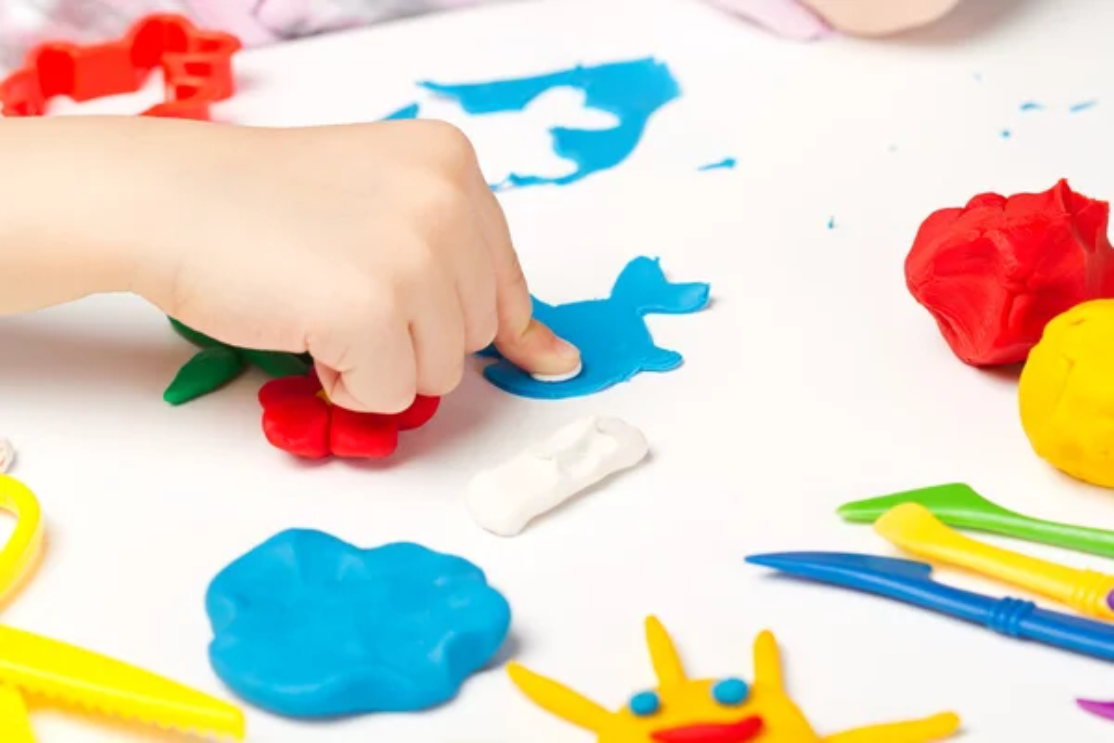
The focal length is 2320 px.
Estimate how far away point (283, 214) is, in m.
0.492
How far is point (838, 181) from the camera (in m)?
0.608
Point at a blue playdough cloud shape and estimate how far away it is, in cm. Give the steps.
Position in the image: (351, 626)
Opposite edges: (214, 626), (507, 626)
Size in pixels = 507 - 214 = 293 px
True size: about 5.6 cm
Depth = focal length * true size / size in pixels = 2320 * 5.6 / 293 = 44.3 cm
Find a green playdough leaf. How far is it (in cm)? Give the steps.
Position in the image: (205, 374)
Opposite edges: (164, 398), (238, 353)
Size in pixels = sqrt((238 - 164)^2 + (398 - 353)^2) = 87 px
True size: about 2.0 cm
Depth = focal length * true size / size in pixels = 2320 * 2.0 / 87 = 53.3 cm
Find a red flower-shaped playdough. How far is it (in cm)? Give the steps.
Position in the image: (333, 422)
Opposite edges: (264, 413), (424, 424)
Size in pixels = sqrt((424 - 264)^2 + (424 - 413)^2) = 160 px
True size: about 3.4 cm
Depth = focal length * true size / size in pixels = 2320 * 3.4 / 160 = 49.3 cm
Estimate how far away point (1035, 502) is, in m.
0.485
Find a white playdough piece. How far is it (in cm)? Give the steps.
Position in the image: (552, 472)
Opposite edges: (472, 515), (637, 430)
Size in pixels = sqrt((637 - 472)^2 + (515 - 430)^2) = 186 px
True size: about 3.9 cm
Depth = focal length * true size / size in pixels = 2320 * 3.9 / 186 = 48.6 cm
